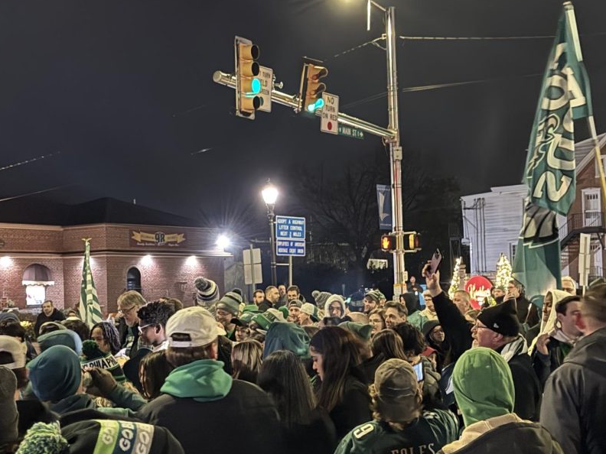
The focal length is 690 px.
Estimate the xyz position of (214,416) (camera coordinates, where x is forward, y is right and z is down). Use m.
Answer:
(3.67, -0.48, 1.03)

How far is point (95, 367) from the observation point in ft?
19.5

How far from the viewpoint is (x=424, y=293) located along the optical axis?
8248mm

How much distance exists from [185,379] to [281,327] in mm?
2766

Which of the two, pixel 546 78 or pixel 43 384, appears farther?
pixel 546 78

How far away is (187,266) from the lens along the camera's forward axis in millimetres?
55133

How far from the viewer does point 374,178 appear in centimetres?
5754

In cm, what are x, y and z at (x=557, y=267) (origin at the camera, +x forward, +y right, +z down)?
(944, 345, 56)

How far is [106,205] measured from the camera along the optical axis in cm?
5444

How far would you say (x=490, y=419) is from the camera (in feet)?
10.6

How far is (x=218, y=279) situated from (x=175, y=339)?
55.0 meters

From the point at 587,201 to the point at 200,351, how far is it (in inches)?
1888

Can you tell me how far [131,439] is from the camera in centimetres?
194

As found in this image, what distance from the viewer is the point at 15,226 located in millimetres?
47721

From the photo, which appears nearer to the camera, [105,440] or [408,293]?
[105,440]

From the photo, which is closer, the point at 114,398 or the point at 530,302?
the point at 114,398

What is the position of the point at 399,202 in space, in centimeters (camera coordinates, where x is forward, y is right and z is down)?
(1683, 233, -57)

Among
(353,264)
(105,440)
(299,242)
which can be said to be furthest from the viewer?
(353,264)

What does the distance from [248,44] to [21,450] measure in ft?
39.8

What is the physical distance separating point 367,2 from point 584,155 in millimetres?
37093

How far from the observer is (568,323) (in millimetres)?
5895

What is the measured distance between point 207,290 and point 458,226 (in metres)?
51.6

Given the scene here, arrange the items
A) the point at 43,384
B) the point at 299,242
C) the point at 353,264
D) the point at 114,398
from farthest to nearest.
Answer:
the point at 353,264, the point at 299,242, the point at 114,398, the point at 43,384
